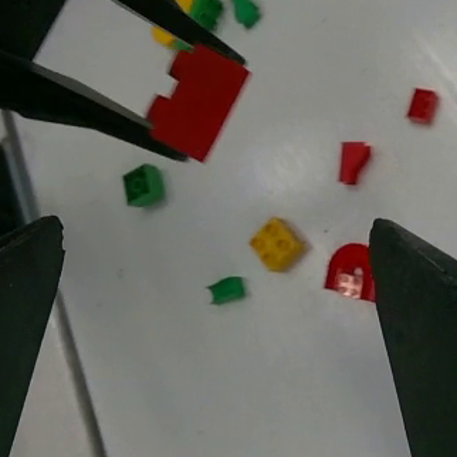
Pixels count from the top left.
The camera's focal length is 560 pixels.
<question>Suppose the green brick located at (145, 190) gets nudged to the right in the picture; would it end up more centred?</question>
<answer>yes</answer>
<question>Suppose the green brick located at (145, 190) gets nudged to the left in the picture; would it end up more centred?</question>
<answer>no</answer>
